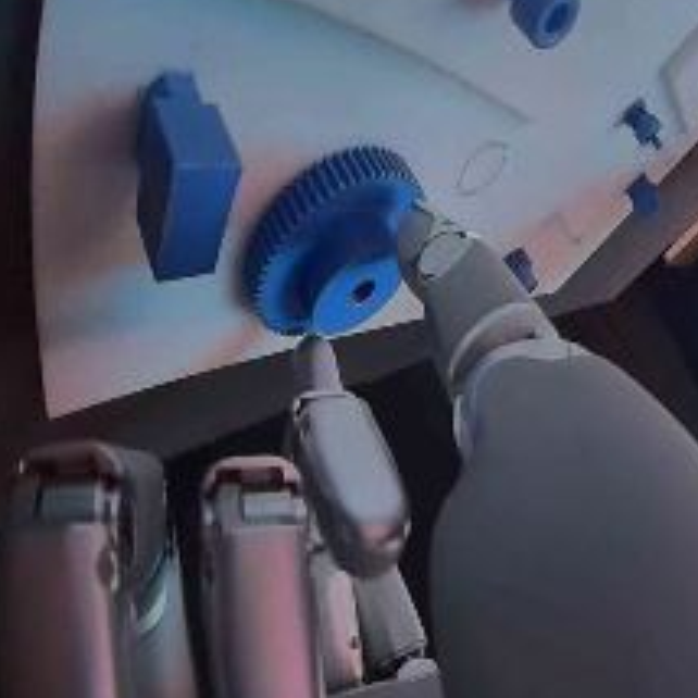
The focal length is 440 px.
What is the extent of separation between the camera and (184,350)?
14.5 cm

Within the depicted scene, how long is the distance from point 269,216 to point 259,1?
4.9 cm

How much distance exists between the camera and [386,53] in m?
0.097

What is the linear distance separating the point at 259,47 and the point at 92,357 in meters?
0.083

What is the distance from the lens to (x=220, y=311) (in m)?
0.141

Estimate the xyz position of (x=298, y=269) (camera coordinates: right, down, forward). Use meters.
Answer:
(-0.014, -0.018, 0.124)

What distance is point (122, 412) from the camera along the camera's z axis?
15.9 centimetres

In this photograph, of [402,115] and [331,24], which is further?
[402,115]

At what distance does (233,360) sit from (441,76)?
0.109 m

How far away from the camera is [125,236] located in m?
0.099

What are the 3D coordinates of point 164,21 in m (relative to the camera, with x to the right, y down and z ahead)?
(-0.034, -0.046, 0.069)

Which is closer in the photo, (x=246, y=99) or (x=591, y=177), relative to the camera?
(x=246, y=99)

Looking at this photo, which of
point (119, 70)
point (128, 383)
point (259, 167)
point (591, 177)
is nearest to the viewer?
point (119, 70)

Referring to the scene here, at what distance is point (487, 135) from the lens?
0.470 feet

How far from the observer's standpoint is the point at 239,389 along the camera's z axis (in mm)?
205

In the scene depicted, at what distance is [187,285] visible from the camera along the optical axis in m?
0.124

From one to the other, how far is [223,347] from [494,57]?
11.5 centimetres

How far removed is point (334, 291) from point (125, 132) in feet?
0.212

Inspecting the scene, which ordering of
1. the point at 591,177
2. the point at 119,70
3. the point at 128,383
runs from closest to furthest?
the point at 119,70 → the point at 128,383 → the point at 591,177

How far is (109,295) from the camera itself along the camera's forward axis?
10.8cm

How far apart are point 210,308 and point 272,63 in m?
0.069

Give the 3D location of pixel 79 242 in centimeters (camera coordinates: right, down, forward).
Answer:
(-6.1, -2.0, 9.2)
